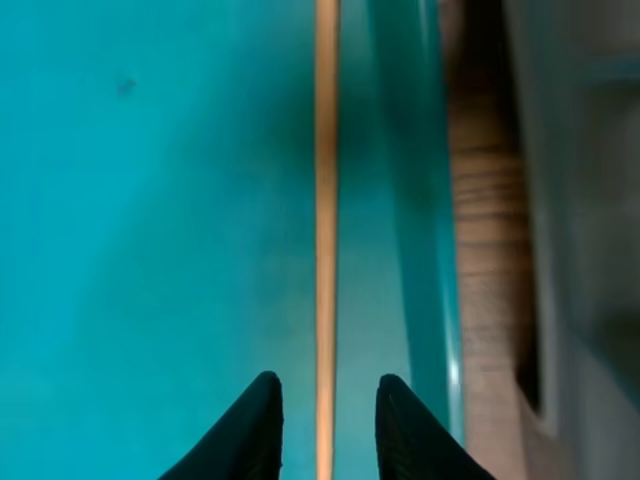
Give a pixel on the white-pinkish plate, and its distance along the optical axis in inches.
white-pinkish plate not visible

How far does pixel [0, 99] sit from the chopstick at [327, 200] in inches? A rough figure will do.
5

need distance pixel [0, 411] to pixel [131, 56]
Use inches. A rough figure will do.
7

